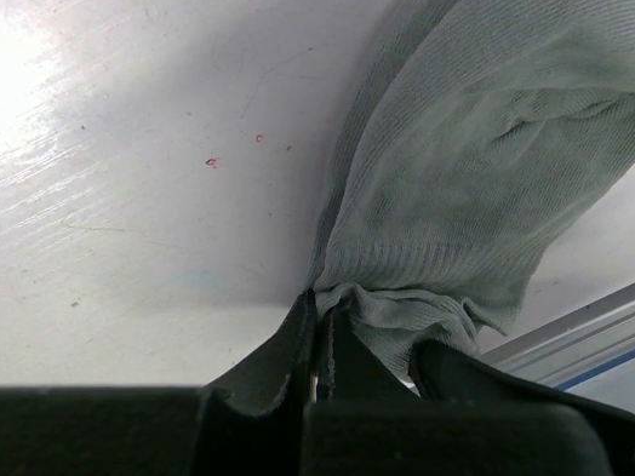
Operator: Judging from the image, how far is the spot at (3, 27) from the small light-grey knit socks at (503, 162), in cm? Roughly is fine. Answer in a sentence.
Robot: The spot at (3, 27) and the small light-grey knit socks at (503, 162) are 11 centimetres apart.
Operator: quick q: the small light-grey knit socks at (503, 162) under 5.6 centimetres from the cam? Answer yes or no.
Robot: no
Operator: The spot at (496, 298) and the spot at (52, 179): which is further from the camera? Answer in a sentence.
Robot: Measured from the camera, the farther of the spot at (496, 298) and the spot at (52, 179) is the spot at (496, 298).
Operator: Determine whether the spot at (515, 5) is located at a distance greater than 18 centimetres from the camera. Answer yes or no.
Robot: no
Operator: Identify the one closer to the camera: the spot at (127, 35) or the spot at (405, 216). Answer in a sentence.
Robot: Between the spot at (127, 35) and the spot at (405, 216), the lens is nearest to the spot at (127, 35).
Operator: In terms of distance from the camera, does the spot at (3, 27) exceed the spot at (621, 325)? Answer yes or no.
Robot: no
Operator: What's the length of the vector from the spot at (52, 179) to the spot at (405, 216), in cm? Roughly is fine. Answer in a sentence.
Robot: distance from the spot at (52, 179) to the spot at (405, 216) is roughly 9 centimetres
Operator: how far between the spot at (127, 35) and the spot at (496, 298)
Measure in cm. Roughly is fine. Answer in a sentence.
Robot: The spot at (127, 35) and the spot at (496, 298) are 14 centimetres apart.
